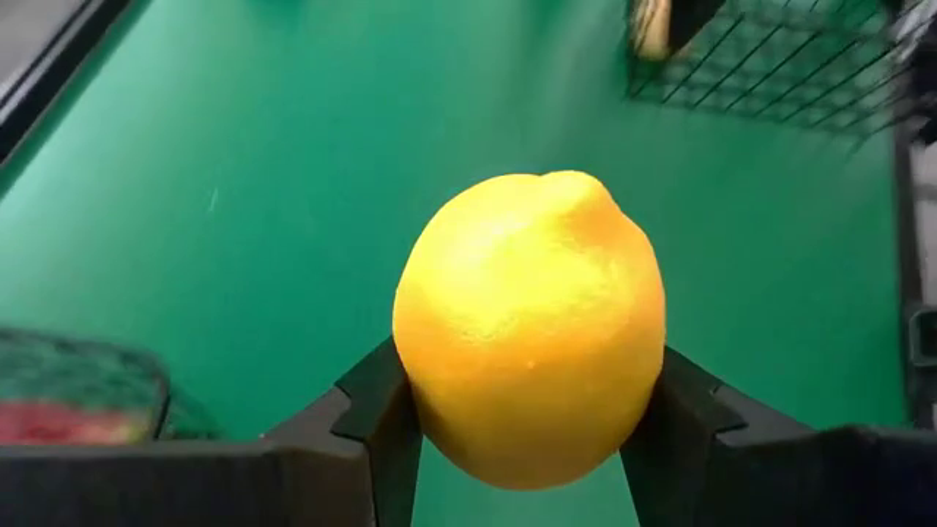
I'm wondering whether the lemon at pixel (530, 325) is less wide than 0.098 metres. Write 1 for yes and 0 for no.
1
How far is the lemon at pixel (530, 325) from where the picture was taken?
0.070 metres.
